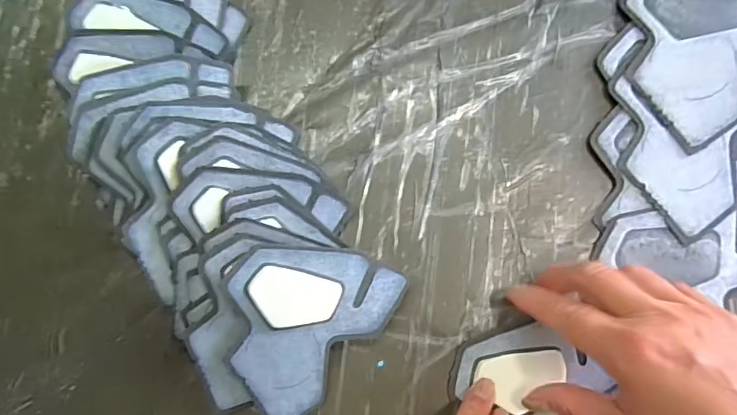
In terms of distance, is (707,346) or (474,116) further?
(474,116)

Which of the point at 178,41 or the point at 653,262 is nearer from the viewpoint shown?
the point at 653,262

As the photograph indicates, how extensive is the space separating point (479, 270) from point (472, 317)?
30 mm

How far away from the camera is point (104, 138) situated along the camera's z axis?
303mm

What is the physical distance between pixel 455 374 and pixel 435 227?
96 mm

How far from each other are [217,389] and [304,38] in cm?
25.2

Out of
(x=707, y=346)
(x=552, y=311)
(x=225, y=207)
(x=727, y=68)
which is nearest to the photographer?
(x=707, y=346)

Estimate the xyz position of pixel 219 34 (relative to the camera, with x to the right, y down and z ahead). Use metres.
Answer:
(-0.107, -0.121, 0.351)

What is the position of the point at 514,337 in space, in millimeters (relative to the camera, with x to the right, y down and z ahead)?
(91, 82, 307)

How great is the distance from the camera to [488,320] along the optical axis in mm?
314

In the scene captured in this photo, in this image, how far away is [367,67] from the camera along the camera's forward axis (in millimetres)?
349

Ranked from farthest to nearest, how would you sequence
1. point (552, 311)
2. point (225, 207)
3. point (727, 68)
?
point (727, 68) → point (225, 207) → point (552, 311)

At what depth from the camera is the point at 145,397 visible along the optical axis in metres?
0.320

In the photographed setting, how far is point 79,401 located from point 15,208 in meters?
0.154

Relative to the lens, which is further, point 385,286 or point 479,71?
point 479,71

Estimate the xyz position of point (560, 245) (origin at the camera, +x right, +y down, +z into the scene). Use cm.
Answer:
(12.2, 2.5, 32.0)

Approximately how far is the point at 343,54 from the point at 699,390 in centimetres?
28.2

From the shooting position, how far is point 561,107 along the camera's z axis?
0.337 meters

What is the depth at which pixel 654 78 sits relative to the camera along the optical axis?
326 mm

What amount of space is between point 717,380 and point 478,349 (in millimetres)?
127

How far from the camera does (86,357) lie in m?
0.329

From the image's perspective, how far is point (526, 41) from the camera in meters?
0.343

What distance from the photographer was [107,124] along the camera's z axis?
30.3cm
